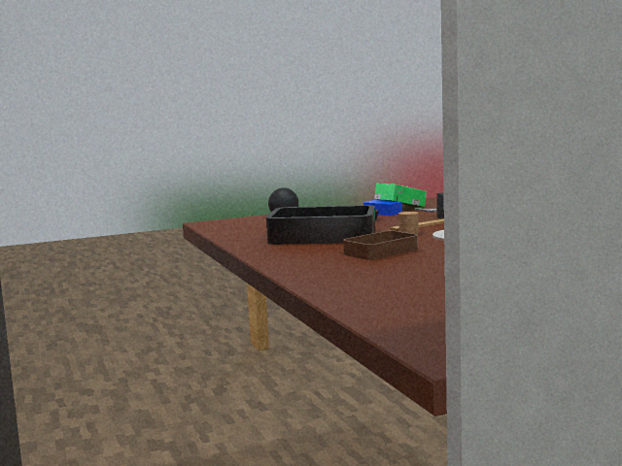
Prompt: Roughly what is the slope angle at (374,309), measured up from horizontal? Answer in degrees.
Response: roughly 0°

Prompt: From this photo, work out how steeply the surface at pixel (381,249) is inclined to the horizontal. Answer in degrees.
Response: roughly 90°

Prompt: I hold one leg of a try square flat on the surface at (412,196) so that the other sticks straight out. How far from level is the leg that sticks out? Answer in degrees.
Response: roughly 0°

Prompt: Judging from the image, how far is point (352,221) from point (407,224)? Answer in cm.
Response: roughly 10.1cm

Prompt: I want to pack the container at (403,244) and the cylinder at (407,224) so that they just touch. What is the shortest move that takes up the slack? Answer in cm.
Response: roughly 7.7cm

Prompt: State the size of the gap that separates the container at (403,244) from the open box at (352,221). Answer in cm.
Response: roughly 3.7cm

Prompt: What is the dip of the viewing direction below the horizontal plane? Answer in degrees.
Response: roughly 10°

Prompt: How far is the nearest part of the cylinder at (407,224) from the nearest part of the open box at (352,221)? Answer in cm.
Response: roughly 3.9cm

